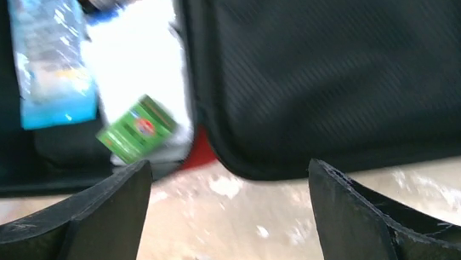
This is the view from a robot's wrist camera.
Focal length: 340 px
What is the lateral distance, with direction, from the gripper tips to the green box located at 138,129, in m?
Answer:
Left by 0.070 metres
From the fingertips, how far forward (along the gripper axis) is the green box located at 138,129, in m?
Answer:
0.081 metres
